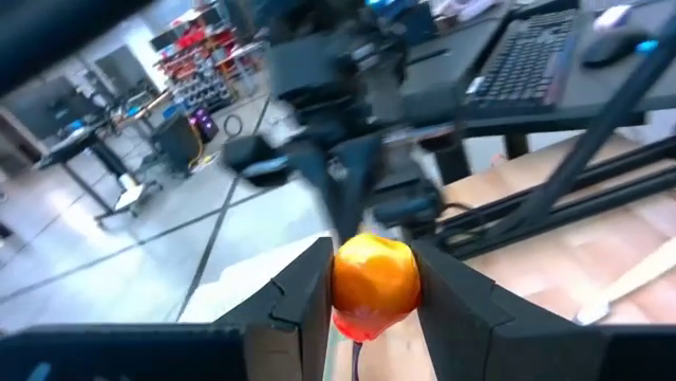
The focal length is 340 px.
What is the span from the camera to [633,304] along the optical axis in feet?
1.156

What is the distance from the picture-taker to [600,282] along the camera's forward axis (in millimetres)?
383

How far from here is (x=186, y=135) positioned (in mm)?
3939

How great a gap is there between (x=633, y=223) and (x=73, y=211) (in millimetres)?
5432

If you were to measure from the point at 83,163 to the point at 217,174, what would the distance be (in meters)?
1.624

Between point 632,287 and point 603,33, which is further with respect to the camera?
point 603,33

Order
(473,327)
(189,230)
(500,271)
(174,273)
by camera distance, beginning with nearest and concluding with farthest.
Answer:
1. (473,327)
2. (500,271)
3. (174,273)
4. (189,230)

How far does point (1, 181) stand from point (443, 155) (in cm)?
636.5

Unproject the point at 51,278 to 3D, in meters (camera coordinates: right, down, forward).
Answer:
(-2.680, 0.786, 3.127)

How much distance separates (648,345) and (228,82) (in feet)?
16.933

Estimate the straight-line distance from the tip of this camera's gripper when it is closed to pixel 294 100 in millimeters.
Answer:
147

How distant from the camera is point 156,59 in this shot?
4250mm

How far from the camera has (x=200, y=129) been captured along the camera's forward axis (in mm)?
4309

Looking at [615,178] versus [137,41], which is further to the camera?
[137,41]

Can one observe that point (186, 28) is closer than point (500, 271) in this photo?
No

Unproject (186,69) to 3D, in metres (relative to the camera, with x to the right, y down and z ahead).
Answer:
(-2.002, -1.607, 4.400)

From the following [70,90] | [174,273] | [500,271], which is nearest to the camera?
[500,271]

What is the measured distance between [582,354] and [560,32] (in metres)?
0.889

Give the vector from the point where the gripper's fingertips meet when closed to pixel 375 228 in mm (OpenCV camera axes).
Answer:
(36, 27, 353)

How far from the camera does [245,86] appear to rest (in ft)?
15.886

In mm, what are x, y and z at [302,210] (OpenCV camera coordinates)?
(-272, 116, 2424)

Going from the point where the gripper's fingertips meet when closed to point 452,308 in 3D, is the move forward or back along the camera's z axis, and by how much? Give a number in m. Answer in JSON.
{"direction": "back", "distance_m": 0.036}

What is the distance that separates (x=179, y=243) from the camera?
2.708 meters

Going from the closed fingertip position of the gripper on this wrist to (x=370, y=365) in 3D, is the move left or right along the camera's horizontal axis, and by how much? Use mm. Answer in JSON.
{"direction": "right", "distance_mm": 26}

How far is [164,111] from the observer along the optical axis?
4254mm

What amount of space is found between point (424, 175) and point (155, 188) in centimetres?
403.1

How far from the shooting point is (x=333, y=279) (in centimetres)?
9.5
